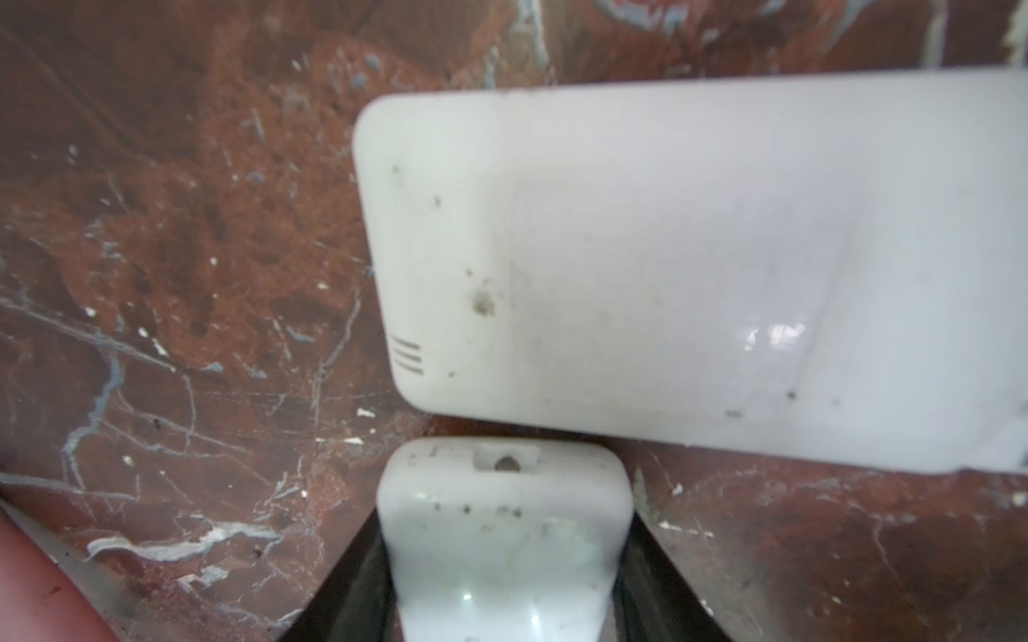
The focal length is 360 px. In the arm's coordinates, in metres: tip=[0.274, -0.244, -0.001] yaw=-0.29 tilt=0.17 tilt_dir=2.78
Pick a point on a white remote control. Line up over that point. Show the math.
White remote control: at (504, 501)
Spot straight below the gripper: (509, 528)
Error right in the picture ≈ 0.001 m
Error up in the picture ≈ 0.024 m
Picture right, in the arm's axes = (cos(yaw), sin(yaw)) = (cos(-0.29), sin(-0.29)) = (0.958, -0.286)
Picture up, in the arm's axes = (-sin(yaw), cos(yaw)) = (0.286, 0.958)
Move = error right * picture right + error up * picture up = 0.001 * (0.958, -0.286) + 0.024 * (0.286, 0.958) = (0.008, 0.023) m
Target = tip + move = (0.274, -0.244) + (0.008, 0.023) = (0.282, -0.221) m
Length of the move = sqrt(0.008^2 + 0.023^2) = 0.024 m
Lined up to begin with (within 0.02 m)? 0.024 >= 0.02, so no
